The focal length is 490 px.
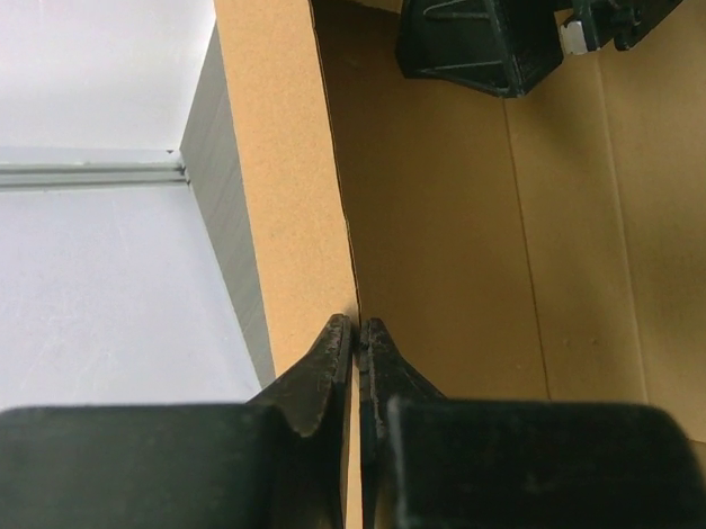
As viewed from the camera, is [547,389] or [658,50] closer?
[658,50]

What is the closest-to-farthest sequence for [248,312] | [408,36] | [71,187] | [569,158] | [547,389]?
[408,36] → [569,158] → [547,389] → [248,312] → [71,187]

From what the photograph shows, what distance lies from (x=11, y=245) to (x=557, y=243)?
739 millimetres

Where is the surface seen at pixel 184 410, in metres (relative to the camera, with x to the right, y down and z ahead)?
(-0.012, 0.010, 0.034)

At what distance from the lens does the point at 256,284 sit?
2.070ft

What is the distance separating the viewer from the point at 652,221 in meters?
0.24

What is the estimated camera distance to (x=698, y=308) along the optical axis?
22.7 cm

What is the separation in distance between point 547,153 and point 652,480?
0.873ft

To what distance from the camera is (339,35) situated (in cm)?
23.0

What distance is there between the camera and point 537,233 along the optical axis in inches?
11.00

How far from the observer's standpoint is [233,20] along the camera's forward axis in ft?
0.55

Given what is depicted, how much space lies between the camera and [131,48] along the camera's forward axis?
0.65 meters

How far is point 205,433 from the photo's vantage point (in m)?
0.03

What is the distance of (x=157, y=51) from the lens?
66.3 centimetres

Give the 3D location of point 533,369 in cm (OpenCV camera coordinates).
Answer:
(10.3, 6.0, 27.6)

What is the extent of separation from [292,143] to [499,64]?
73 millimetres

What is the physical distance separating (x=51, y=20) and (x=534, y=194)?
23.62 inches

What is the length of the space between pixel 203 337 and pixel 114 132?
0.35 metres

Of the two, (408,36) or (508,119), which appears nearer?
(408,36)

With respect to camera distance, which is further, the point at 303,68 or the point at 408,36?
the point at 408,36

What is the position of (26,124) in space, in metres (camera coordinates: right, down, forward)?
(-0.457, -0.196, 0.684)

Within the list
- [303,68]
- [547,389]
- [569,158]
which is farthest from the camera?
[547,389]

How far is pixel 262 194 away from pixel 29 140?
709 mm
